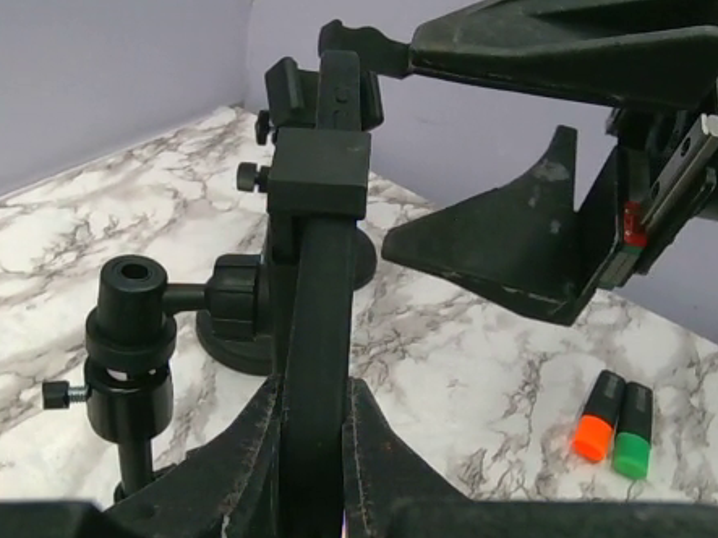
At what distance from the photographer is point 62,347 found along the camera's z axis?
48.0 cm

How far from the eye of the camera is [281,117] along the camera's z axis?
1.251 ft

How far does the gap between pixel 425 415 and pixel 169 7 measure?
520 millimetres

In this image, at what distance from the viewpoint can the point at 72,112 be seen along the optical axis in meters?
0.656

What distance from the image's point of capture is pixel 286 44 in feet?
2.686

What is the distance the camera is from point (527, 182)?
0.283m

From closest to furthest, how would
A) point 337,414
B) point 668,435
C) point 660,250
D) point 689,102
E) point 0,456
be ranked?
point 337,414, point 689,102, point 660,250, point 0,456, point 668,435

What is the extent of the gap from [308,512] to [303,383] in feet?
0.079

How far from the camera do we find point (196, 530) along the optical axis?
6.3 centimetres

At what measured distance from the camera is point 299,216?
149 mm

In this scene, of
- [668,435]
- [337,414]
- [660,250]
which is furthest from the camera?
[668,435]

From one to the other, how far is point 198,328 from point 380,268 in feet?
0.674

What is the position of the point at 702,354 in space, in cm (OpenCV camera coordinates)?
(34.7, 8.6, 63.8)

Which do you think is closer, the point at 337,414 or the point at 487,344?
the point at 337,414

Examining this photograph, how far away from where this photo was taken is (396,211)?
0.733m

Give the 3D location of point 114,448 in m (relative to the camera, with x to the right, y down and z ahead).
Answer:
(-0.167, 0.122, 0.422)

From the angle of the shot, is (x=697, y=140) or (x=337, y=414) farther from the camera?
(x=697, y=140)

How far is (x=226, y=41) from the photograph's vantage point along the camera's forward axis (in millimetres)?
809

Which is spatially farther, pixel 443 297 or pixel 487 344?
pixel 443 297

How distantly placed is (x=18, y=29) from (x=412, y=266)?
0.495m

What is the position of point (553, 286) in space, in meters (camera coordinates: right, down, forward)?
(0.077, 0.007, 0.253)

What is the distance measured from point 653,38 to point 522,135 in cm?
56.4

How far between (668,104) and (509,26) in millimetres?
48
